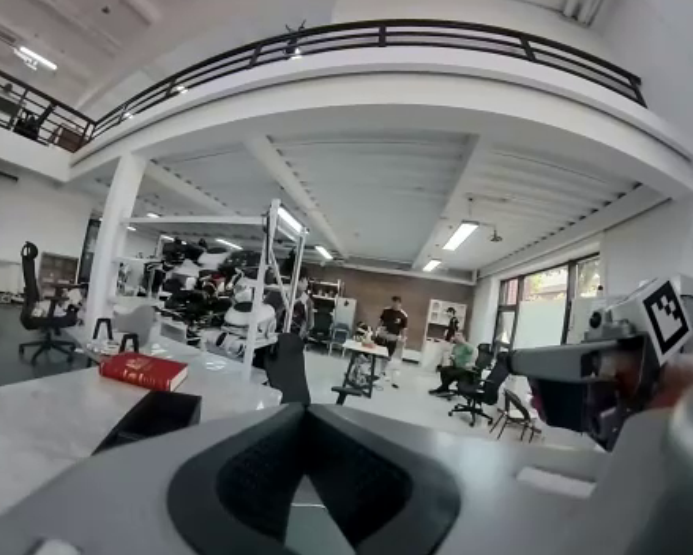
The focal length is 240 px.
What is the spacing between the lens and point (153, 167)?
258.0 cm

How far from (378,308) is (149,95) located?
580.7cm

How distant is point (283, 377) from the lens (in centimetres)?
151.0

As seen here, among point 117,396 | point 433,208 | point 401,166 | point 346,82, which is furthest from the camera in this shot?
point 433,208

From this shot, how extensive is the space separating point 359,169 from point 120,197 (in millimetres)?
2730

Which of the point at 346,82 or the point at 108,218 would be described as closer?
the point at 346,82

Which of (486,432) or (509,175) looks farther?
(486,432)

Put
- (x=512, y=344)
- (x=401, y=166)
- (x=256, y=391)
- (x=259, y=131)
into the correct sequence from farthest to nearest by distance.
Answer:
(x=512, y=344), (x=401, y=166), (x=259, y=131), (x=256, y=391)

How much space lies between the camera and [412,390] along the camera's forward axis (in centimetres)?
418.8

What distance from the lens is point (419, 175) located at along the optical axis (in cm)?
261.1

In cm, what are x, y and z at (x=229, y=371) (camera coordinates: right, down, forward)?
(-98.0, 80.8, 178.5)

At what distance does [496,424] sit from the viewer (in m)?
2.771

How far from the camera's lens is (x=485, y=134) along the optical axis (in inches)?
57.15

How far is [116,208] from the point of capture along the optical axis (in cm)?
182.1

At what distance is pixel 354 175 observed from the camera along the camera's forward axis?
2819 millimetres

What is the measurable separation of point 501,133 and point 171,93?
3.559 meters

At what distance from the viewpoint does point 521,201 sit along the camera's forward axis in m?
2.578

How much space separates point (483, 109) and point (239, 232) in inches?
81.75

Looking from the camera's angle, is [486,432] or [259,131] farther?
[486,432]

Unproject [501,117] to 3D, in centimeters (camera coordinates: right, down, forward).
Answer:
(99.7, -99.5, 125.5)

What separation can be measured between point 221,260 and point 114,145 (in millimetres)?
2537

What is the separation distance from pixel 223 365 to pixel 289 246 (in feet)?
4.099

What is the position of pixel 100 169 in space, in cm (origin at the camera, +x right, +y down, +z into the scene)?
(-340.1, -163.4, 215.9)
